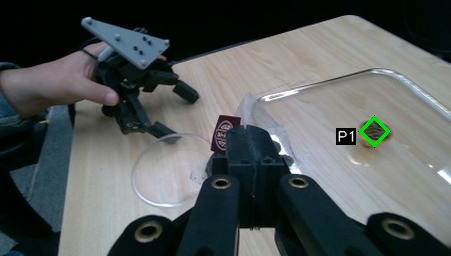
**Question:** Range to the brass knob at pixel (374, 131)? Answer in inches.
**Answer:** 10 inches.

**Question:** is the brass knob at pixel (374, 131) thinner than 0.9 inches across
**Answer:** No.

